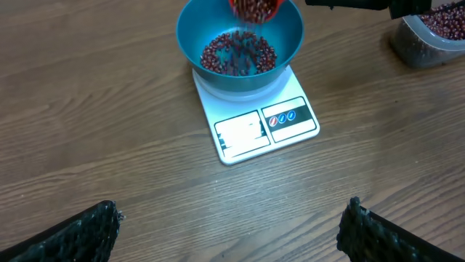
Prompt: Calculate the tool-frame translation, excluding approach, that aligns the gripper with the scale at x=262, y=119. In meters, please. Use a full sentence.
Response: The sideways and vertical offset from the gripper's axis to the scale at x=262, y=119 is 0.043 m right and 0.064 m down.

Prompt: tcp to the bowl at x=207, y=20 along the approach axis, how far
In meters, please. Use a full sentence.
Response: The bowl at x=207, y=20 lies ahead of the gripper tips, along the gripper axis, by 0.326 m.

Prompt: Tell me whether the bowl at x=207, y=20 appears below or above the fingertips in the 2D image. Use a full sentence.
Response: The bowl at x=207, y=20 appears above the fingertips in the 2D image.

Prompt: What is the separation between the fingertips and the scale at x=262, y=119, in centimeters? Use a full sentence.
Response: The distance from the fingertips to the scale at x=262, y=119 is 25.8 cm.

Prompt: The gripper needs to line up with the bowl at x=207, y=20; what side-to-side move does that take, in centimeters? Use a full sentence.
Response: To line the gripper up with the bowl at x=207, y=20, it needs to move 4.0 cm left.

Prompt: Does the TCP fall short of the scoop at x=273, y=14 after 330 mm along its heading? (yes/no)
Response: no

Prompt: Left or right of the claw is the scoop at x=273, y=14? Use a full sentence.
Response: Relative to the end effector, the scoop at x=273, y=14 falls on the right.

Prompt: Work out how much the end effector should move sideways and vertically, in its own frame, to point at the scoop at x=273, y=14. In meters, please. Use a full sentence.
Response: The alignment correction needed for the scoop at x=273, y=14 in the end effector's frame is 0.049 m right and 0.074 m up.

